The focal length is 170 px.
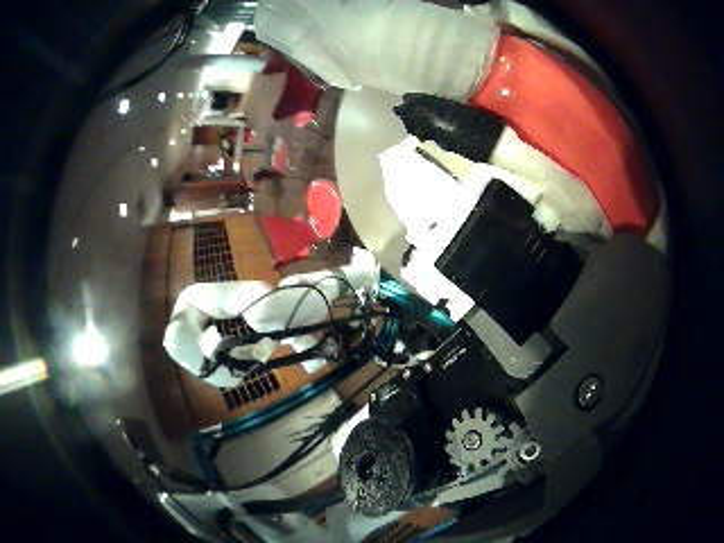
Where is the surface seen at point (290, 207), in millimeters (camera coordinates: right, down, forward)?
(-1123, -1005, 2699)

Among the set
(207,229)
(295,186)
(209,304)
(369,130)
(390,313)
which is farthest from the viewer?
(207,229)

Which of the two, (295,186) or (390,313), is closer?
(390,313)

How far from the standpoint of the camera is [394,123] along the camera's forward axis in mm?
370

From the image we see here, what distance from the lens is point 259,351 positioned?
0.709 feet

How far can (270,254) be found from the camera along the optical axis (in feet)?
12.280

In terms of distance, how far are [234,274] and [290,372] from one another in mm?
2152

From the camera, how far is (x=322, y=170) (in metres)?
1.954

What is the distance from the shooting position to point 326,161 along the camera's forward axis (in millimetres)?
1864

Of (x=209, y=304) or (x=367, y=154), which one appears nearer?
(x=209, y=304)

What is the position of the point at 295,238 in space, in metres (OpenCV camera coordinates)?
(-0.496, -0.225, 1.318)

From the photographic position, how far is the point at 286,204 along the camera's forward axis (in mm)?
2826

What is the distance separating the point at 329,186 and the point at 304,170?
1459mm

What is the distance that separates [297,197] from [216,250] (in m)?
2.360

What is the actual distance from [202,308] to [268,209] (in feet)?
12.956

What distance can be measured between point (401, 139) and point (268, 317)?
515 mm

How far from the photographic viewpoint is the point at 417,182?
0.369 metres

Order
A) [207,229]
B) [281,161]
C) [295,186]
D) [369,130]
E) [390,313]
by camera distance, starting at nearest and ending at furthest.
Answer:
1. [369,130]
2. [390,313]
3. [281,161]
4. [295,186]
5. [207,229]

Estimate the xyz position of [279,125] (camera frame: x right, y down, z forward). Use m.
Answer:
(-1.561, -2.814, 2.621)

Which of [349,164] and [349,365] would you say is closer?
[349,164]

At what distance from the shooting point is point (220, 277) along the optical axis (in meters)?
2.817

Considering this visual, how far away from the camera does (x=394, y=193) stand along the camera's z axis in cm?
42.0

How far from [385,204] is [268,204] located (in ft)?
12.879
